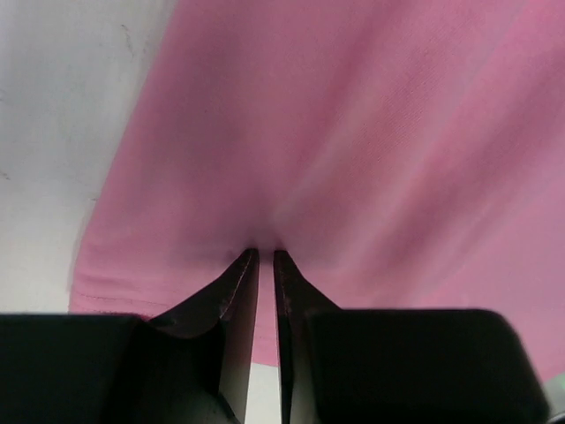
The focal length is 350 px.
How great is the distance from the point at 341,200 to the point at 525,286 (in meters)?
0.12

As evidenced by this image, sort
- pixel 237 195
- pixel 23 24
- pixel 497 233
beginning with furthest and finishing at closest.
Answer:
pixel 497 233, pixel 237 195, pixel 23 24

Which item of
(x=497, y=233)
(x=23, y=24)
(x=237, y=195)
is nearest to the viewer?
(x=23, y=24)

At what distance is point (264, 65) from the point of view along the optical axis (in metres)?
0.10

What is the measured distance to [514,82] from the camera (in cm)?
10.5

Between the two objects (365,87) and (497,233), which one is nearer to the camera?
(365,87)

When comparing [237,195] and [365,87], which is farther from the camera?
[237,195]

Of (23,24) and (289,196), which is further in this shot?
(289,196)

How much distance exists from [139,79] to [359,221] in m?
0.09

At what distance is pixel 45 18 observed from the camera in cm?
8.6

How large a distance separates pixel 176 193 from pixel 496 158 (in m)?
0.11

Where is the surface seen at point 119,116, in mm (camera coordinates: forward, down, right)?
(104, -31, -49)

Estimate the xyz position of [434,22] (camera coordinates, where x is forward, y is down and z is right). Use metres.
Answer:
(0.093, -0.053, 0.042)

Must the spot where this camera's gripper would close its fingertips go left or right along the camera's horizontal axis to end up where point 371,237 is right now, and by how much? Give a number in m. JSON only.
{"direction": "right", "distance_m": 0.042}

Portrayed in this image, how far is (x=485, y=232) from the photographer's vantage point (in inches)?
5.66

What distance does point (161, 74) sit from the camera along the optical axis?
97mm

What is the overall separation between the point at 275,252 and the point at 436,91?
79 mm

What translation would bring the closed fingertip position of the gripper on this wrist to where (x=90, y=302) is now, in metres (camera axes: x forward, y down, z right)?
(0.007, 0.022, -0.081)

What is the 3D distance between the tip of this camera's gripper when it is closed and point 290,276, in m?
0.04

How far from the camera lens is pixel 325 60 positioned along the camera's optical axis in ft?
0.32

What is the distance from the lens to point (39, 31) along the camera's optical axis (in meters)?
0.09

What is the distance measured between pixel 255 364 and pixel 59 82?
171 millimetres

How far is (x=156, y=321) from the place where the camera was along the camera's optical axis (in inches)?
2.96

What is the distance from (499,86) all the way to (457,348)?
10.4 centimetres

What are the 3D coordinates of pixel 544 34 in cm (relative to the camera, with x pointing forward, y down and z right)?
(9.7, -5.2, 7.5)

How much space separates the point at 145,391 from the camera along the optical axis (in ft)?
0.12

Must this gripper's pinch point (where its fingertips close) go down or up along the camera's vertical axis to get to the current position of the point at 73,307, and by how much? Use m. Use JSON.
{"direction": "down", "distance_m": 0.025}
